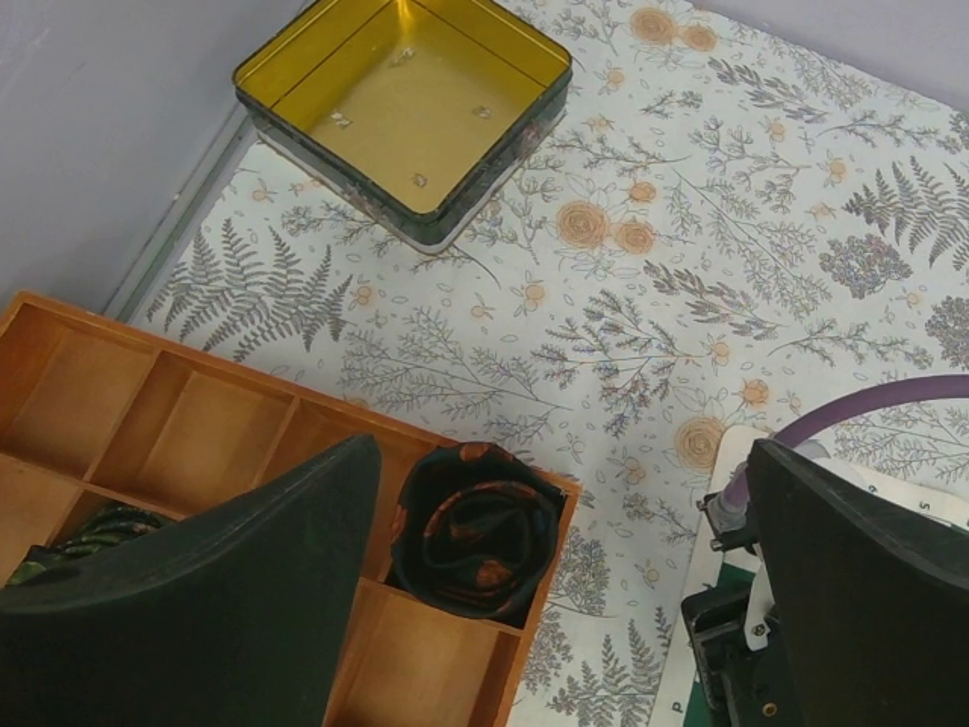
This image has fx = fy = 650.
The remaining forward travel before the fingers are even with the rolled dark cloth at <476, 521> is 85 millimeters.
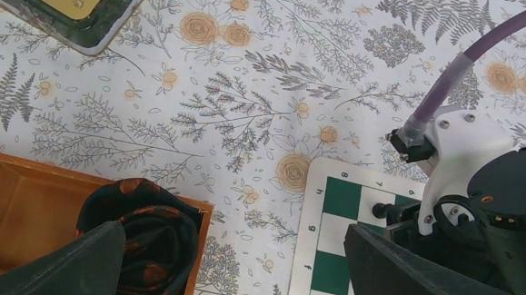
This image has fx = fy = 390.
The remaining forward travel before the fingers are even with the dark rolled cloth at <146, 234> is 80 millimeters.
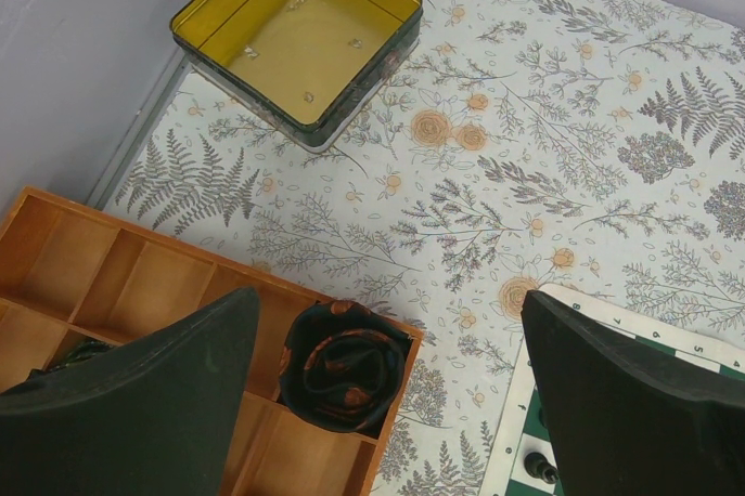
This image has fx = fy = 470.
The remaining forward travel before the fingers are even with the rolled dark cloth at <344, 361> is 72 millimeters.
